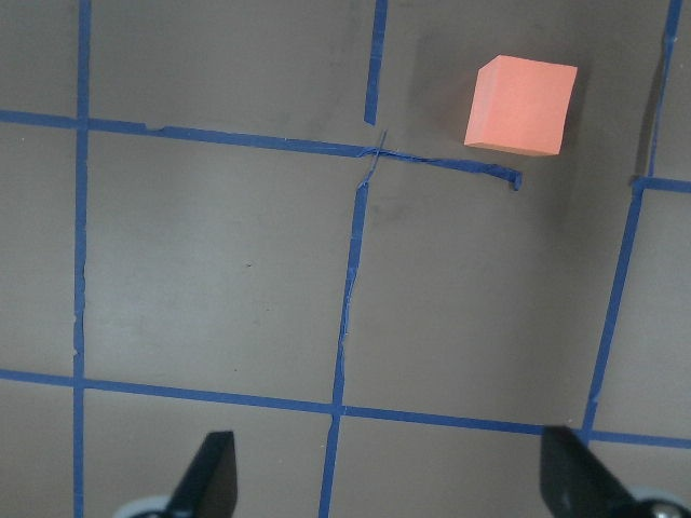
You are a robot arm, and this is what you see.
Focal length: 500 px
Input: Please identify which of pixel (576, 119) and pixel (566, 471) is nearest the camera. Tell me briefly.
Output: Going with pixel (566, 471).
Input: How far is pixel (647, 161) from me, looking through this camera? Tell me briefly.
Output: Pixel (647, 161) sits about 0.427 m away.
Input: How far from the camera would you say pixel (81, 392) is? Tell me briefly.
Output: Depth: 0.473 m.
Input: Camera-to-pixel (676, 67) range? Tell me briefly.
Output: I'd say 0.413 m.
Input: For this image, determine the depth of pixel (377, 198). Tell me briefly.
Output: Depth: 0.436 m.
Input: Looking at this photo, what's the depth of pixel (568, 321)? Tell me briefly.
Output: It's roughly 0.454 m from the lens.
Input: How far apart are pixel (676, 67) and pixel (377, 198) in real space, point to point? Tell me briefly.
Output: That's roughly 0.270 m.
